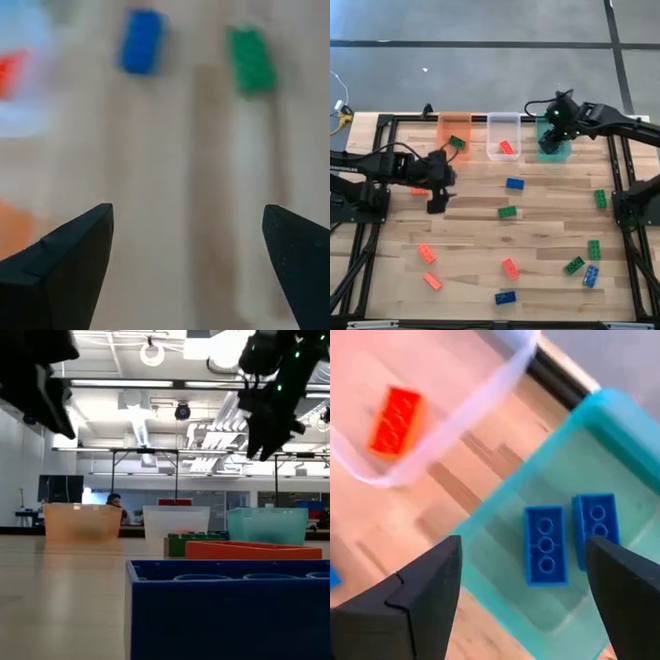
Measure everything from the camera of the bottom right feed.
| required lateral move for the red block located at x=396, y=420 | left |
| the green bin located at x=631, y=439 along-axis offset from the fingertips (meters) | 0.162 |
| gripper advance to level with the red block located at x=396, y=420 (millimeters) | 175 |
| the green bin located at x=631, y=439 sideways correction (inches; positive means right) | +4.1 |
